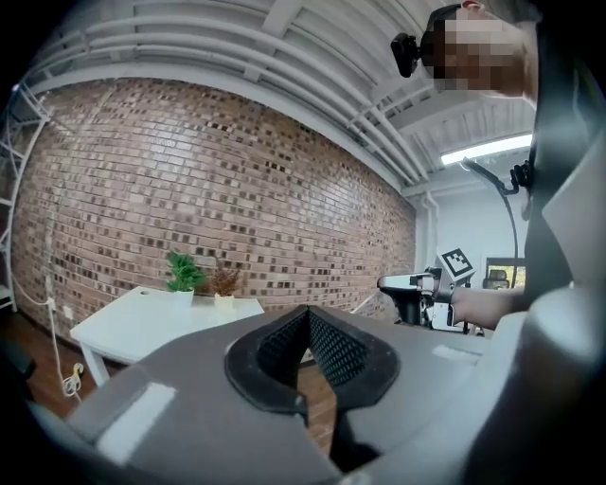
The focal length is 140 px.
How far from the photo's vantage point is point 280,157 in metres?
1.07

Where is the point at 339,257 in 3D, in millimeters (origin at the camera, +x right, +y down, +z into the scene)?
(340, 166, 1375)

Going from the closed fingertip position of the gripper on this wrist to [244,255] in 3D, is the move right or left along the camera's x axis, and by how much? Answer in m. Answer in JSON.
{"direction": "left", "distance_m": 0.416}

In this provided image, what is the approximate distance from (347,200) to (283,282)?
41.13 inches

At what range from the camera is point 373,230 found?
1.70m

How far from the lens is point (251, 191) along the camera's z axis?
95.1 centimetres

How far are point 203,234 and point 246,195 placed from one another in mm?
389

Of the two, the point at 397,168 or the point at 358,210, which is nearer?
the point at 358,210

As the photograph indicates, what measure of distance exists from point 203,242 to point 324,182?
1.12 meters

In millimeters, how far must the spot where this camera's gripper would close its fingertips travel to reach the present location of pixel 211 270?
934

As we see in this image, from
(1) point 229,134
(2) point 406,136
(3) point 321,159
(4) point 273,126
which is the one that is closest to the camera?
(1) point 229,134

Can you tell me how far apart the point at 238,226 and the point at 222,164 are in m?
0.46

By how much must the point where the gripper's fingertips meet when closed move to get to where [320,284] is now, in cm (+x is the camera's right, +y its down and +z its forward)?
(13.3, 34.7, 113.8)

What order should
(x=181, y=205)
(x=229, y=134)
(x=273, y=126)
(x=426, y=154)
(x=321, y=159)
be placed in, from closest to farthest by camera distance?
(x=181, y=205), (x=229, y=134), (x=273, y=126), (x=321, y=159), (x=426, y=154)

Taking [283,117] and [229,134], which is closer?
[229,134]

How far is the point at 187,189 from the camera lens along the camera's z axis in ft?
2.39

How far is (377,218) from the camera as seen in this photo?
1.76 m

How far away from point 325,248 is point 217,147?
1.19 metres

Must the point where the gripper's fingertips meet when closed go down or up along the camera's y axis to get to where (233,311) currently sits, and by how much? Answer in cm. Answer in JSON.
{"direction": "down", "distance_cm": 34.0}

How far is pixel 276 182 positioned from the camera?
104.9cm

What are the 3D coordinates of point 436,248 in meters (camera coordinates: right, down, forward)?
(2.383, 0.153, 2.059)

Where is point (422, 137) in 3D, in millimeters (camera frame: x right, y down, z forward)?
(1756, -1530, 1486)

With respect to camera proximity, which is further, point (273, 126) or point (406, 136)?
point (406, 136)

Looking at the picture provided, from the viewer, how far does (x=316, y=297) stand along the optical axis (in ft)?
4.02

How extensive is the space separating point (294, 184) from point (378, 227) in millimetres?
1271

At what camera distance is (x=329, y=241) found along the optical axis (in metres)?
1.31

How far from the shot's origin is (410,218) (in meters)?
2.47
